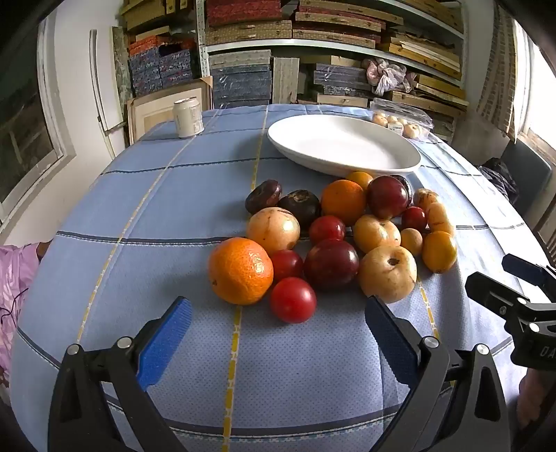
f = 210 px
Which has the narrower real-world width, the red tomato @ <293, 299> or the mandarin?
The red tomato

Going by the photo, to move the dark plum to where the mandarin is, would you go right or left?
Left

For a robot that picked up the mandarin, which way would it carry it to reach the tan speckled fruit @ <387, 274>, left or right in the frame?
Right

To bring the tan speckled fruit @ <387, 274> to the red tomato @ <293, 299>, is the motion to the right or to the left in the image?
Left

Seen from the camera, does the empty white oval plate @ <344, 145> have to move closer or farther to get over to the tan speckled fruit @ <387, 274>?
Closer

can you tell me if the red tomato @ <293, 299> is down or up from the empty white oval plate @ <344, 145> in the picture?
Down

